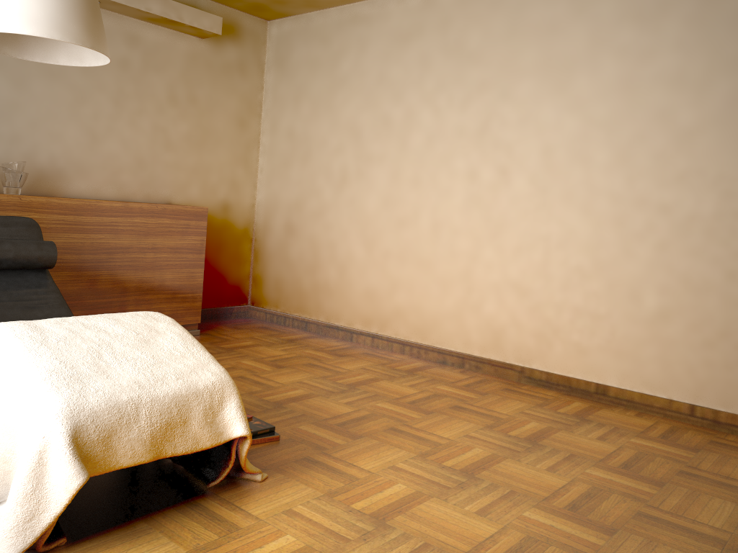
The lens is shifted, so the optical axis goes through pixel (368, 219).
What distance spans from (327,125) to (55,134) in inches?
73.1

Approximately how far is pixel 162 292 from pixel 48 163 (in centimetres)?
108

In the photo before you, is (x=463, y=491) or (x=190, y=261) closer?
(x=463, y=491)

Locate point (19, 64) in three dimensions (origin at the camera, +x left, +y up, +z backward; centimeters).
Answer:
(212, 94, -386)

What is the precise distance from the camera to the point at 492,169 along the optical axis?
12.8 feet

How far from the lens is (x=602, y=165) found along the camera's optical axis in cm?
348

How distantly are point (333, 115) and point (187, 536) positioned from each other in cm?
346

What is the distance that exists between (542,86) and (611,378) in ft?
5.51

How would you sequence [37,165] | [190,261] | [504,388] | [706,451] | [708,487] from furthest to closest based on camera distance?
[190,261]
[37,165]
[504,388]
[706,451]
[708,487]

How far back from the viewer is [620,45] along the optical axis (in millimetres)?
3438

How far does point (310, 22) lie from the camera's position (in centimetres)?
499

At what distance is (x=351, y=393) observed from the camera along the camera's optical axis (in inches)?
129

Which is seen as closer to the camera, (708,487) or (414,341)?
(708,487)

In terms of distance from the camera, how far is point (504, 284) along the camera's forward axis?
3.82 meters

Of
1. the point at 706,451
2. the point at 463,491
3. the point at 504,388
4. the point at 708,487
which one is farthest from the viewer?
the point at 504,388

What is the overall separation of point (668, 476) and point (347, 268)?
8.64 feet

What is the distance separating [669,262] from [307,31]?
3171 millimetres

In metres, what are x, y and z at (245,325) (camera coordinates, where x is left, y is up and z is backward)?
(0.95, -0.82, -4.91)

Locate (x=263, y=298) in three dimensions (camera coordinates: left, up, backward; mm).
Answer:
(865, -650, -5217)

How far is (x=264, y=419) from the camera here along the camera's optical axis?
278 cm

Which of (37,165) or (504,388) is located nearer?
(504,388)

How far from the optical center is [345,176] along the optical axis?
4685mm

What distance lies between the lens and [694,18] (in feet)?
10.5
